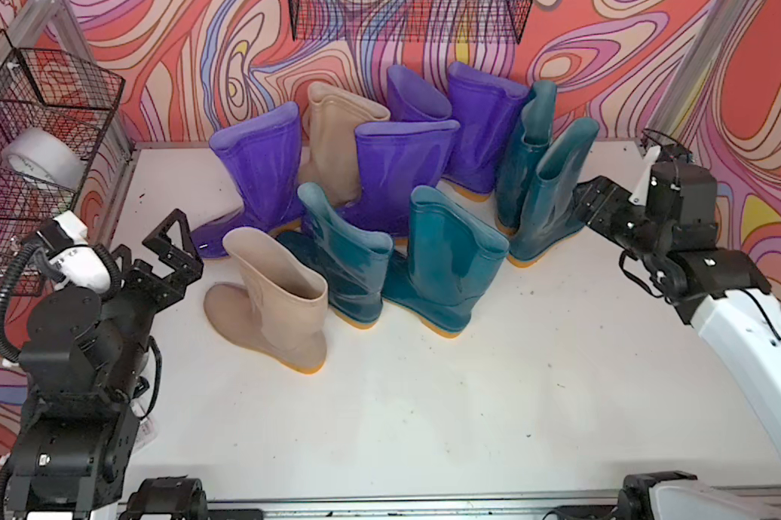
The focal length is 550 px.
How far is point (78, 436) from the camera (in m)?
0.444
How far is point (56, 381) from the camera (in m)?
0.436
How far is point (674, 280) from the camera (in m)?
0.558
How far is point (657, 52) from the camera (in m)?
1.097
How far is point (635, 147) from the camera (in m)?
1.232
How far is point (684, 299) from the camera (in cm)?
55.9
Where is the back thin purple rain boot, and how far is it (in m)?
(411, 96), 0.982 m
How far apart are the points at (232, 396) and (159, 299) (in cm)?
40.8
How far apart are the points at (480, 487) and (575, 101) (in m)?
0.790
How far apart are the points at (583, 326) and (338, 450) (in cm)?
46.1
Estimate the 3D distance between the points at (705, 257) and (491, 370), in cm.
43.9
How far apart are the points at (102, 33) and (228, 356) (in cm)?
64.2
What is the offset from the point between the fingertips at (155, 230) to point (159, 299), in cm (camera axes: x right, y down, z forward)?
3.1, 6.7, -7.1
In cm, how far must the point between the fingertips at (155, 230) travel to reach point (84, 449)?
26.0
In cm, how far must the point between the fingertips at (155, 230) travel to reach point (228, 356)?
36.1
